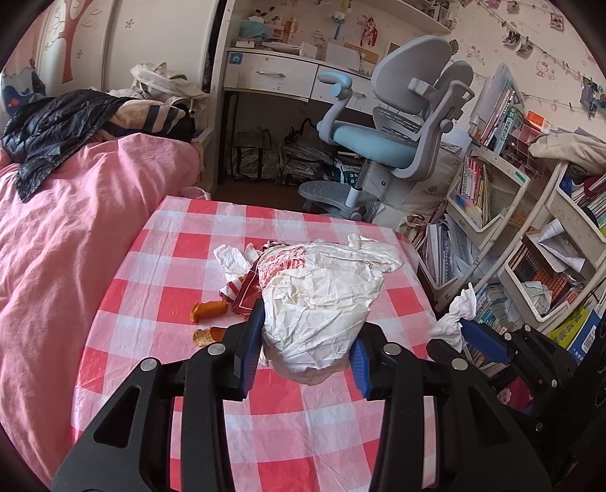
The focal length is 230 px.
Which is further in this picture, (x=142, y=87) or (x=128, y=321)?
(x=142, y=87)

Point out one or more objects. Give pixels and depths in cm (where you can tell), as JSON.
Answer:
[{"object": "pink bed", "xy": [57, 246]}, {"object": "grey-blue desk chair", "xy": [398, 144], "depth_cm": 65.1}, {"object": "checked table", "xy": [152, 341], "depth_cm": 21.4}, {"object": "tissue", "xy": [456, 314], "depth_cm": 12.6}, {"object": "black jacket", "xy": [57, 125]}, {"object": "crumpled white plastic bag", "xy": [322, 299], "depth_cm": 9.0}]

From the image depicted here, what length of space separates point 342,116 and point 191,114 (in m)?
0.769

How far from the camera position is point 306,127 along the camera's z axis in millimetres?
1415

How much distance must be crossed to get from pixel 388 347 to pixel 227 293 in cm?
24.0

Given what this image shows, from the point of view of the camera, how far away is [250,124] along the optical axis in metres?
1.447

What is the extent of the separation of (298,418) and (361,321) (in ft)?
0.616

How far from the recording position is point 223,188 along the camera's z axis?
1.290 meters

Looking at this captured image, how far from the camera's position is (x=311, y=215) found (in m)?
0.471

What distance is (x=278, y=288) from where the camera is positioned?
98mm

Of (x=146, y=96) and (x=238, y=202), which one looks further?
(x=238, y=202)

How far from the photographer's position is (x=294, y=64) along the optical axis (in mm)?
812

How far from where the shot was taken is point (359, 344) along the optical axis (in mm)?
84

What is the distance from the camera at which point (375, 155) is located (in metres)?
0.666

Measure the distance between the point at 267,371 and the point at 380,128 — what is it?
0.725 metres

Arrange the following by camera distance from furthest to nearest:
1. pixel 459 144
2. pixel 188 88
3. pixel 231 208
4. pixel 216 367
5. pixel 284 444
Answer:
pixel 459 144 > pixel 188 88 > pixel 231 208 > pixel 284 444 > pixel 216 367

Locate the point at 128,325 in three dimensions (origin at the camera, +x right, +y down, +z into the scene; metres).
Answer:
(-0.212, 0.097, 0.215)

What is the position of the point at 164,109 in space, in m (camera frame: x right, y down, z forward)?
(-0.399, -0.399, 0.507)
